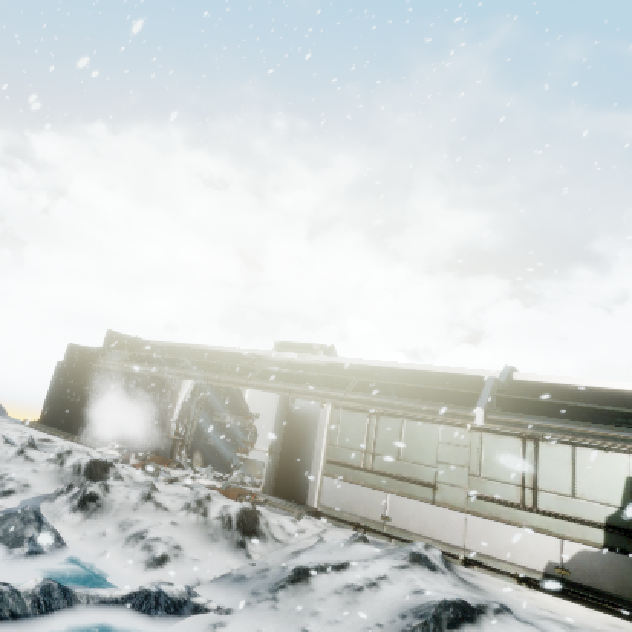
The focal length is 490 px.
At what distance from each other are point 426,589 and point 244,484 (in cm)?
772

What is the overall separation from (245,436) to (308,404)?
11717 millimetres

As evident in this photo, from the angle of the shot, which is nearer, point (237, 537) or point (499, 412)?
point (237, 537)

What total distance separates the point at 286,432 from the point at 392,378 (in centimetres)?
369

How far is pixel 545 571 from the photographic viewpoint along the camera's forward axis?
1067 centimetres

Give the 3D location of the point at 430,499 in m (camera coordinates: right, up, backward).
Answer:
(2.51, -4.13, -12.03)

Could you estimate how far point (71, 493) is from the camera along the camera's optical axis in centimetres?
1148

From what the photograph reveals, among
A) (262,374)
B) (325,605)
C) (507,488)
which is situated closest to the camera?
(325,605)

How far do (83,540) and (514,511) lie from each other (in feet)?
29.0

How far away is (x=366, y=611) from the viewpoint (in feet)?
26.4

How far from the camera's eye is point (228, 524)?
10728 millimetres

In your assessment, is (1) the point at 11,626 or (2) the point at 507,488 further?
(2) the point at 507,488

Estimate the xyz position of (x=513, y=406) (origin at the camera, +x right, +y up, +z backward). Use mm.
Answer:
(5488, -2503, -15024)

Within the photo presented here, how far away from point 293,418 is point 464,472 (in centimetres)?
487

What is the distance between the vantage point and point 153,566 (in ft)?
29.8

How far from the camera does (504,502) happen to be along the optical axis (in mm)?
11301

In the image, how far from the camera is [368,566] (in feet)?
29.8

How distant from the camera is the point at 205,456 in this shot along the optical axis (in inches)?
937

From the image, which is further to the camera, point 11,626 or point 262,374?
point 262,374

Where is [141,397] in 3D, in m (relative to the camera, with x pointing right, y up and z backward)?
(-6.54, -3.00, -17.92)

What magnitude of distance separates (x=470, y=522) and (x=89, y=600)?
7.81m

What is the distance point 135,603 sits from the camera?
24.9 feet

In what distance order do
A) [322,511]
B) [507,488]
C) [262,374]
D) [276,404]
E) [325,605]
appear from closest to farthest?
[325,605] < [507,488] < [322,511] < [276,404] < [262,374]
